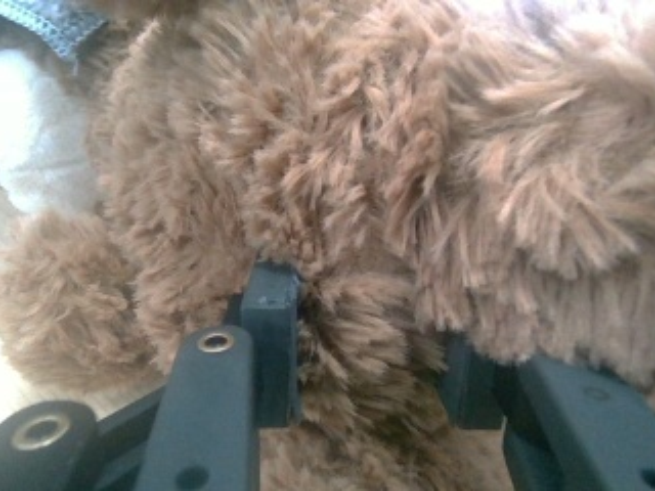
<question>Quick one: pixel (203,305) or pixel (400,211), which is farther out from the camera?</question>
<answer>pixel (203,305)</answer>
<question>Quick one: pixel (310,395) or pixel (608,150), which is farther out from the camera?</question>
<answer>pixel (310,395)</answer>
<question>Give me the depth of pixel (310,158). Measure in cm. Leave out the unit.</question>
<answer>8.2</answer>
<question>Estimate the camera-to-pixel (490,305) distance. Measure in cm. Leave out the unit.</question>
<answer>7.3</answer>
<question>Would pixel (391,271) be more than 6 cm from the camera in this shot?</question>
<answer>yes</answer>
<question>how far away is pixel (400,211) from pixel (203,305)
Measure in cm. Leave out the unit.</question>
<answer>5.0</answer>
